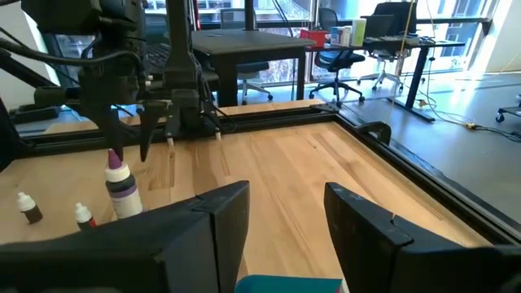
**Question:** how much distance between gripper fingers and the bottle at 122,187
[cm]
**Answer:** 30.2

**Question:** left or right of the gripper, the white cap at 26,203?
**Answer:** left

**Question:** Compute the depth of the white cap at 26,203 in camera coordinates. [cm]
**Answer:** 36.3

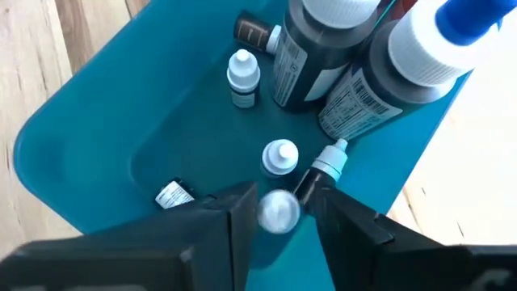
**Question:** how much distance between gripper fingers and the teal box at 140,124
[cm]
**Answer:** 9.6

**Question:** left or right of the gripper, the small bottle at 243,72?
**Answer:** left

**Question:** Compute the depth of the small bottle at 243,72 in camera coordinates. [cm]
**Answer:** 13.2

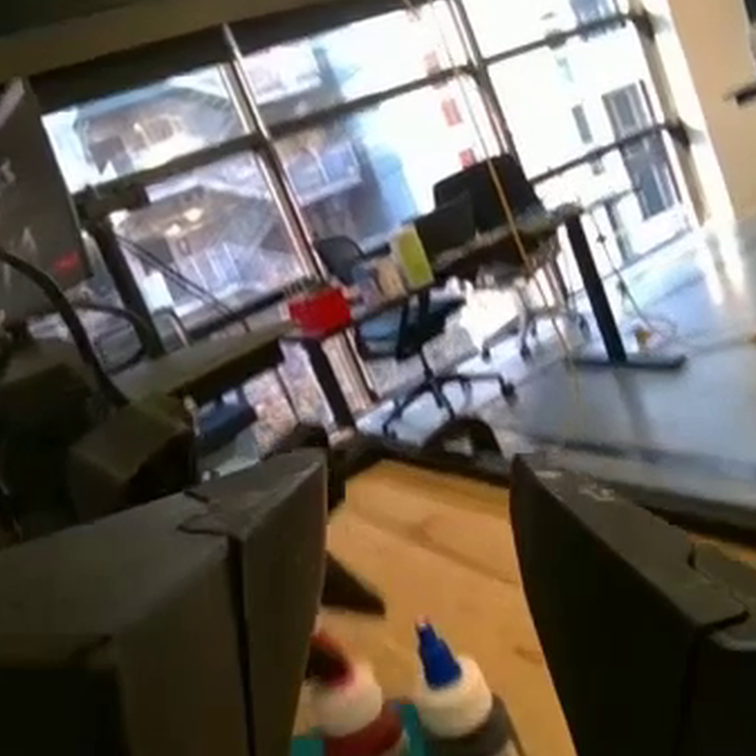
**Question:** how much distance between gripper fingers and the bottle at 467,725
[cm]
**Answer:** 19.8

